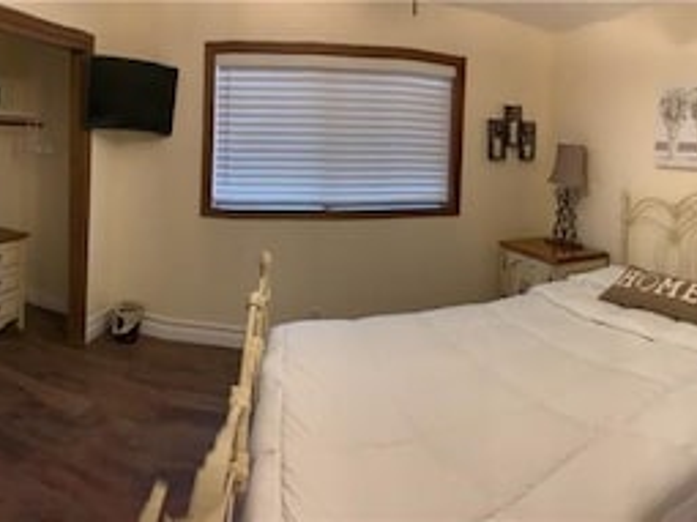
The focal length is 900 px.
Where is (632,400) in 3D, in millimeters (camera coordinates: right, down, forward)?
(806, 396, 2460)

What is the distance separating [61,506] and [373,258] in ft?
8.61

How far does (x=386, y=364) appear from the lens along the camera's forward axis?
2.86 metres

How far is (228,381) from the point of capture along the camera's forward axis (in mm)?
4570

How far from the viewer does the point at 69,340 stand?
5316 millimetres

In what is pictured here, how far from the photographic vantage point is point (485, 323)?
3519 mm

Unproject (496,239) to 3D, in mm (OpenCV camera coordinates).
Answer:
(911, -134, 5437)

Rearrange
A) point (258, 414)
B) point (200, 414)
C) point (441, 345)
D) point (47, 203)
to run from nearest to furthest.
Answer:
point (258, 414), point (441, 345), point (200, 414), point (47, 203)

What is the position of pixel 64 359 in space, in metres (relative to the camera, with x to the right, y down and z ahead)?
(-1.47, 0.52, 4.98)

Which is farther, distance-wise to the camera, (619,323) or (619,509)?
(619,323)

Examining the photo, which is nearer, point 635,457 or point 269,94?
point 635,457

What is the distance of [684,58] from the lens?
4.36 metres

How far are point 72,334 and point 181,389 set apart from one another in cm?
118

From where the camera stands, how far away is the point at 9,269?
5.51 m

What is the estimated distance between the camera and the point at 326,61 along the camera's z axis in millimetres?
5018

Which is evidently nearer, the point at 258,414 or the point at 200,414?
the point at 258,414

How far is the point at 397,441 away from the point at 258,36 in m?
3.35

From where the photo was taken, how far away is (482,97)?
17.1ft

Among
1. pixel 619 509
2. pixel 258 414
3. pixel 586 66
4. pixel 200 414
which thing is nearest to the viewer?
pixel 619 509

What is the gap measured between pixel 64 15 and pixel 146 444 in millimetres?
2284

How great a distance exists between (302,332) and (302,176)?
79.9 inches

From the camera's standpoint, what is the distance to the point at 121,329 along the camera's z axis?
531 centimetres

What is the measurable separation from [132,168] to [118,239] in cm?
43
